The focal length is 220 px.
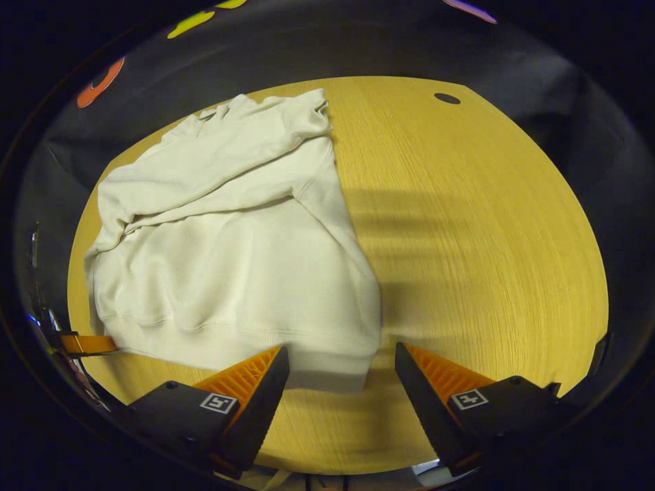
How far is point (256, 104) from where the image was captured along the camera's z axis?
1.009ft

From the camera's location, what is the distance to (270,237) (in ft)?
0.588

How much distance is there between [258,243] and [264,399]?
134 millimetres

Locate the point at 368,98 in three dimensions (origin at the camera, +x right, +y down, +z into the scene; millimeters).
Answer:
(65, -289, 290)

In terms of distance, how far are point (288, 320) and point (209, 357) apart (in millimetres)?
90

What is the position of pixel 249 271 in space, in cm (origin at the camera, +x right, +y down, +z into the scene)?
(-6.4, 2.4, 16.8)

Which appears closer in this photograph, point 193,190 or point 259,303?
point 259,303

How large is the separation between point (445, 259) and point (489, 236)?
6.1 centimetres

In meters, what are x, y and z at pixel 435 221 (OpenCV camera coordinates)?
(0.100, -0.026, 0.184)

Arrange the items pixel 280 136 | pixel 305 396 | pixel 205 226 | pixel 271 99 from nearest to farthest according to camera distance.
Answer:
1. pixel 305 396
2. pixel 205 226
3. pixel 280 136
4. pixel 271 99

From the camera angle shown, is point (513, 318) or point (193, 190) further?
point (193, 190)

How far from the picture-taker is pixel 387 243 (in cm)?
18.1

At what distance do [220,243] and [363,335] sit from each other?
0.150 meters

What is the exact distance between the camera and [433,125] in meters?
0.245

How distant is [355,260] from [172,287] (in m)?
0.164

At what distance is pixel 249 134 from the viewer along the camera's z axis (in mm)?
258

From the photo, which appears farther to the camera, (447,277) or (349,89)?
(349,89)

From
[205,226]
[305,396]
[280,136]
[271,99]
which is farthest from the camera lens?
[271,99]

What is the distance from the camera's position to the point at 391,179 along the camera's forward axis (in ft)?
0.682

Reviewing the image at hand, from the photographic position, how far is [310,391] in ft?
0.451

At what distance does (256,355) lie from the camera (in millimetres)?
123

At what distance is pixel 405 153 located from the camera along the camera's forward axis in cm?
22.3

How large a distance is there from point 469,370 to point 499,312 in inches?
3.78
